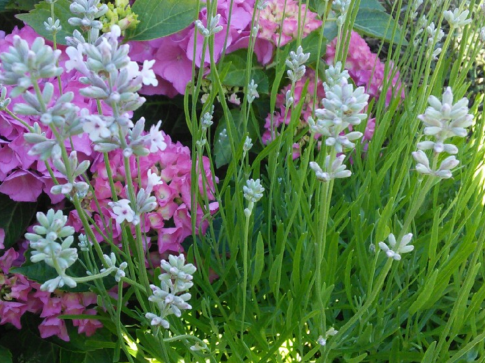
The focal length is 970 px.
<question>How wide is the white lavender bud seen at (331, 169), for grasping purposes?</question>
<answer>1.6cm</answer>
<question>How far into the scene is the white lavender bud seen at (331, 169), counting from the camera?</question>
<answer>46.9cm</answer>
